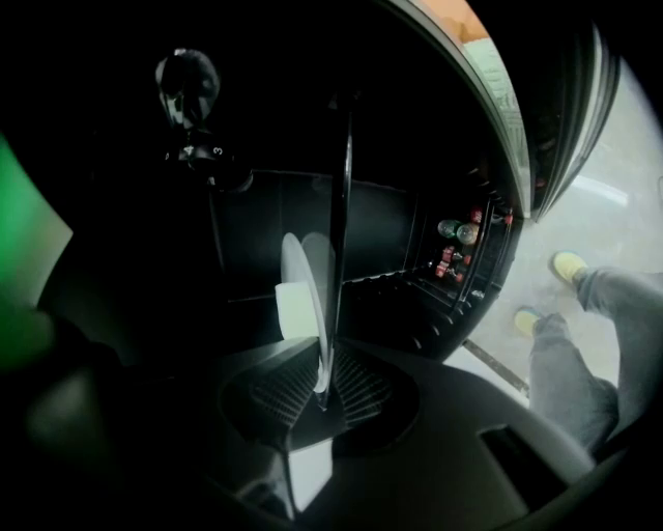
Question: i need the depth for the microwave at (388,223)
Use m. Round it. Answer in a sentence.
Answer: The camera sees the microwave at (388,223) at a depth of 0.42 meters.

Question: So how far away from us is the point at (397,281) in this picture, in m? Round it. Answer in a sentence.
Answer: The distance between the lens and the point at (397,281) is 0.46 meters.

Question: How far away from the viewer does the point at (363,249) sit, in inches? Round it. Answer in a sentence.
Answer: The point at (363,249) lies at roughly 16 inches from the camera.

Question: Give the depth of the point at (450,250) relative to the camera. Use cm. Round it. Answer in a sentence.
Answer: The distance from the camera to the point at (450,250) is 46 centimeters.

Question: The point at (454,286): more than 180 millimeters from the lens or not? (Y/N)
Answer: Y

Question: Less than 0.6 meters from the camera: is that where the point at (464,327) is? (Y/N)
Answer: Y

